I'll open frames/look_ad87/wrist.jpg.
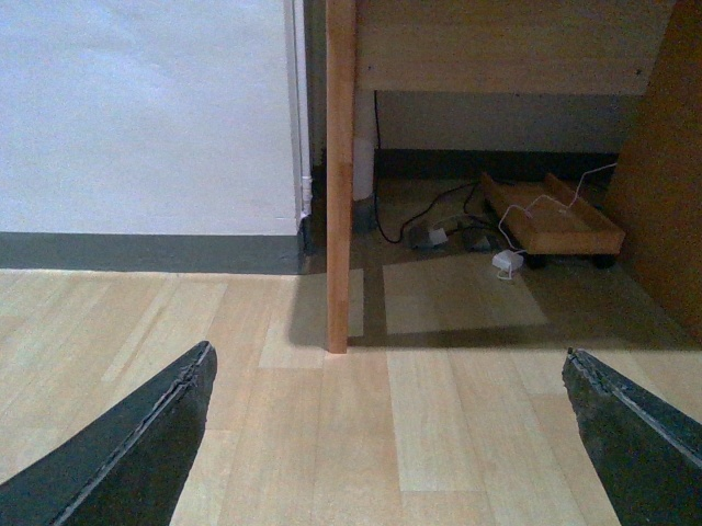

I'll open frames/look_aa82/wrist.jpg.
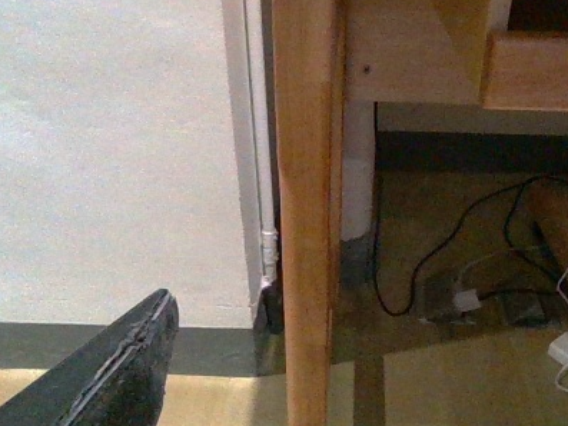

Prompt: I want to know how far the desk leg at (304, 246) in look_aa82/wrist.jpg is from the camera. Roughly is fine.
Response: 46 centimetres.

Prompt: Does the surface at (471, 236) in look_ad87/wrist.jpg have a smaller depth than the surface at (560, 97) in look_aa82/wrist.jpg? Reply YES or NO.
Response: NO.

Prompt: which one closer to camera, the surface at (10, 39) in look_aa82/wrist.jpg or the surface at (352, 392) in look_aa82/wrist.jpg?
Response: The surface at (10, 39) in look_aa82/wrist.jpg.

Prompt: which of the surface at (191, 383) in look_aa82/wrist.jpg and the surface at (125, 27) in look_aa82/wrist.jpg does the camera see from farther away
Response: The surface at (191, 383) in look_aa82/wrist.jpg.

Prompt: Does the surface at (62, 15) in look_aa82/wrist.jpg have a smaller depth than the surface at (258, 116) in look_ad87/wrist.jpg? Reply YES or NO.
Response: YES.

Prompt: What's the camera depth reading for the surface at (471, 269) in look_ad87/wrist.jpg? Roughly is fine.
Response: 114 centimetres.

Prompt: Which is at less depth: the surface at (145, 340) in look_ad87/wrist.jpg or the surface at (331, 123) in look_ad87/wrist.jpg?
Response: The surface at (331, 123) in look_ad87/wrist.jpg.

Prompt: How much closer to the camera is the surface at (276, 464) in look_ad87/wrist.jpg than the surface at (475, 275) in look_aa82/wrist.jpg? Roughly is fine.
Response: 50 centimetres.

